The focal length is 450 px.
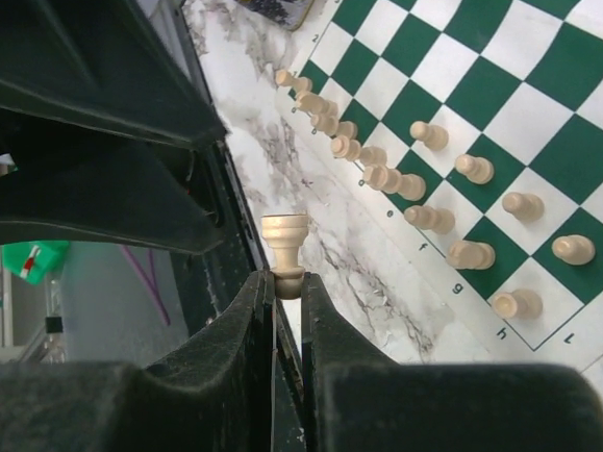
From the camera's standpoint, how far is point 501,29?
0.278m

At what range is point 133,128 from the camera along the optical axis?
0.124m

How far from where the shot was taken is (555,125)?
0.250 metres

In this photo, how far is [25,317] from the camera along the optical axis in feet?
6.066

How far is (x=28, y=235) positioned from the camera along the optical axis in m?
0.179

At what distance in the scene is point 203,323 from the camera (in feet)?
1.573

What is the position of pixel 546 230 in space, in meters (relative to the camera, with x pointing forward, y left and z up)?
(0.248, -0.136, -0.003)

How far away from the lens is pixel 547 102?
0.835 ft

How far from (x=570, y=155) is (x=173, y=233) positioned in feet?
0.694

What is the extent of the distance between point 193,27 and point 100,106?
512mm

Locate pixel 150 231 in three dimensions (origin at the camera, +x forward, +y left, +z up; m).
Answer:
(0.176, 0.059, -0.002)

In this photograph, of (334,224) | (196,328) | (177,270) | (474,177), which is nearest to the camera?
(474,177)

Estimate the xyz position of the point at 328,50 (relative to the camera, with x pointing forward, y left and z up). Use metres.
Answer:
(0.390, -0.024, 0.152)

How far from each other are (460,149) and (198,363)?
258 millimetres

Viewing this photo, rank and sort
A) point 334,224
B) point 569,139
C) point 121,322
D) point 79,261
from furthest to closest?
point 79,261 → point 121,322 → point 334,224 → point 569,139

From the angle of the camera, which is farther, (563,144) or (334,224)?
(334,224)

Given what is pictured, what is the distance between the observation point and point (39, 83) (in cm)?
12.3

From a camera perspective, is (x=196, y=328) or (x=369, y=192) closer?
(x=369, y=192)

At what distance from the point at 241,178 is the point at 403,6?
8.76 inches

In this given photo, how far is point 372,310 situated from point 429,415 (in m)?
0.306

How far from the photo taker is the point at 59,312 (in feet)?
2.686

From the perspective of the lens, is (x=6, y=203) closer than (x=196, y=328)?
Yes

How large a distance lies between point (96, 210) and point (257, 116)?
0.301 metres
